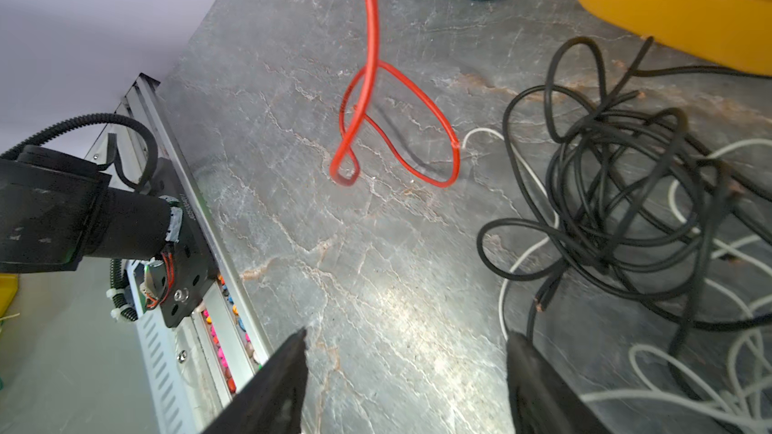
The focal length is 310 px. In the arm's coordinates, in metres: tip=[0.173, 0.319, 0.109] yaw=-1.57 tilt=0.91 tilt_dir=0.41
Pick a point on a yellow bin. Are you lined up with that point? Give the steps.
Yellow bin: at (753, 18)
Where the gripper would land if lowered straight down: (480, 323)
Gap right in the picture ≈ 0.129 m
Gap up in the picture ≈ 0.109 m
Picture right, in the arm's axes = (cos(yaw), sin(yaw)) = (cos(-1.57), sin(-1.57)) = (0.001, -1.000)
Picture up, in the arm's axes = (-sin(yaw), cos(yaw)) = (1.000, 0.001)
Move = gap right × picture right + gap up × picture up = 0.129 × (0.001, -1.000) + 0.109 × (1.000, 0.001) = (0.109, -0.129) m
Goal = tip + move = (0.173, 0.319) + (0.109, -0.129) = (0.282, 0.190) m
Length of the move = √(0.109² + (-0.129)²) = 0.169 m
Lined up (within 0.02 m)? 0.169 ≥ 0.02, so no
